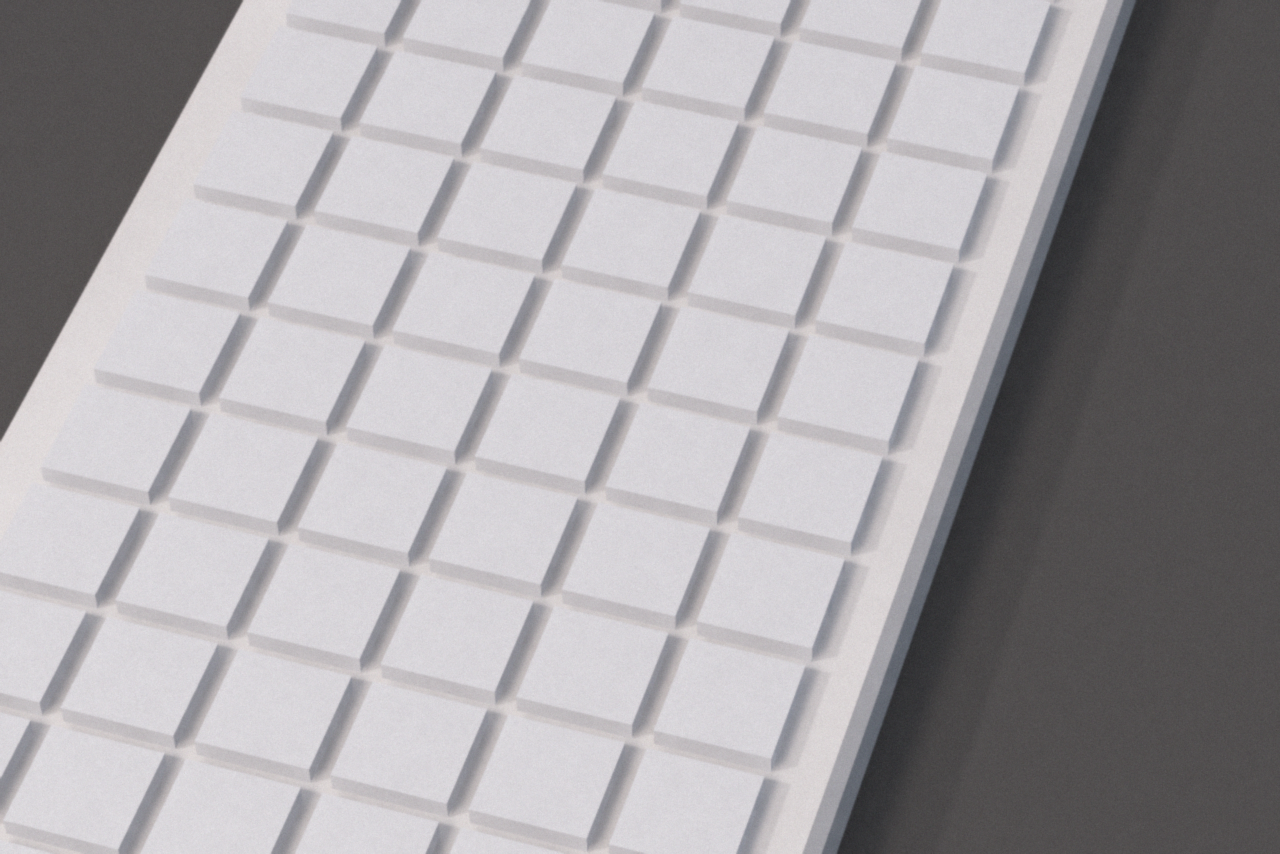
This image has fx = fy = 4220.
From the viewpoint of this shot, is the point at column 168, row 191 under 1000 millimetres away?
(a) No
(b) Yes
=> b
Give me the depth of the point at column 758, row 296.
(a) 356 millimetres
(b) 603 millimetres
=> b
camera to the point at column 544, row 803 distance pls
(a) 1192 millimetres
(b) 114 millimetres
(c) 545 millimetres
(d) 249 millimetres
=> c
What distance is the point at column 655, row 427 from the camera at?
(a) 316 millimetres
(b) 587 millimetres
=> b
At what distance from the camera does the point at column 627, row 23 appear?
(a) 356 millimetres
(b) 640 millimetres
=> b
How far from the camera would you say the point at column 902, row 405 is?
(a) 3308 millimetres
(b) 1047 millimetres
(c) 1861 millimetres
(d) 589 millimetres
=> d
Determine whether the point at column 556, row 158 is located at a distance greater than 400 millimetres from the camera.
(a) Yes
(b) No
=> a
